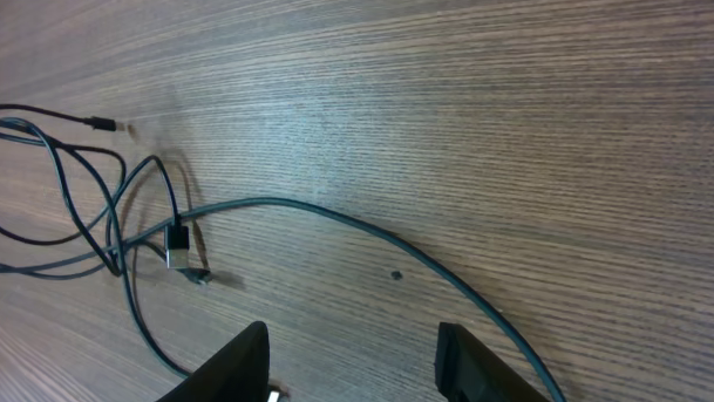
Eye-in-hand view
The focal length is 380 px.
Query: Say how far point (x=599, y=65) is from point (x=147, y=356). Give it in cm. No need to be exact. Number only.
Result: 32
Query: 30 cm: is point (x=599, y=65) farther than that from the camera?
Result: No.
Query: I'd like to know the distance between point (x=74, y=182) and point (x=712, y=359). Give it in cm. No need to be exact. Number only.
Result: 44
